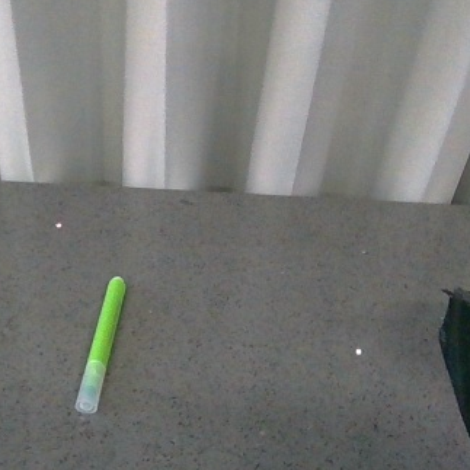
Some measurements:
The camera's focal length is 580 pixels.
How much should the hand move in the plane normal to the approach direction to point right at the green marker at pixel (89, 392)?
left: 5 centimeters, down: 27 centimeters
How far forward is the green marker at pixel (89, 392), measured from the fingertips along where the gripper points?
22 centimeters
